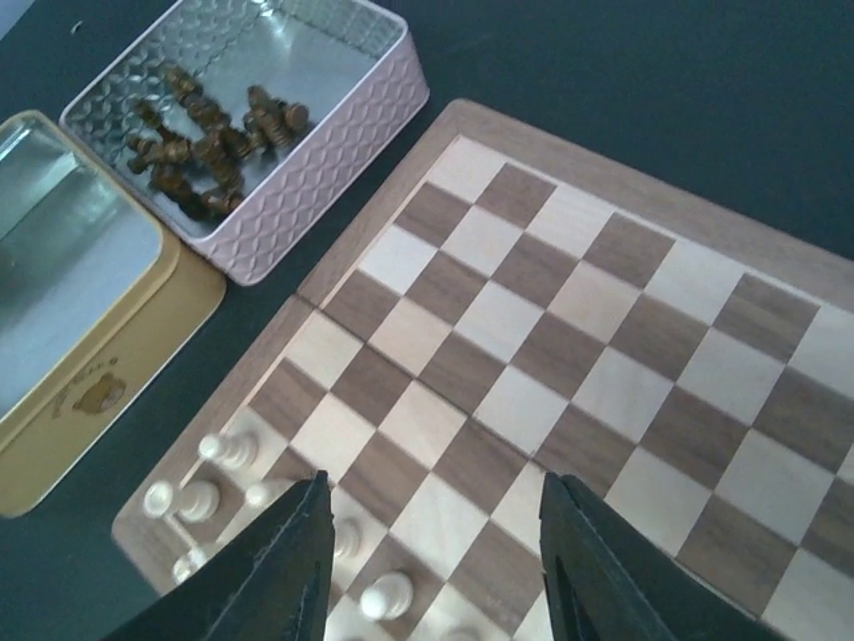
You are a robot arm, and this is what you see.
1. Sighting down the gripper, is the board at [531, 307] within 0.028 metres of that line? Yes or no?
No.
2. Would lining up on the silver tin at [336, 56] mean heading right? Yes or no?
No.
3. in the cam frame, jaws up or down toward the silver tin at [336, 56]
Up.
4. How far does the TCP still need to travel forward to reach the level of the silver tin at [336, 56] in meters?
0.329 metres.
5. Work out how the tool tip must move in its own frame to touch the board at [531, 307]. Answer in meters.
Right: 0.044 metres, then down: 0.026 metres, then forward: 0.146 metres.
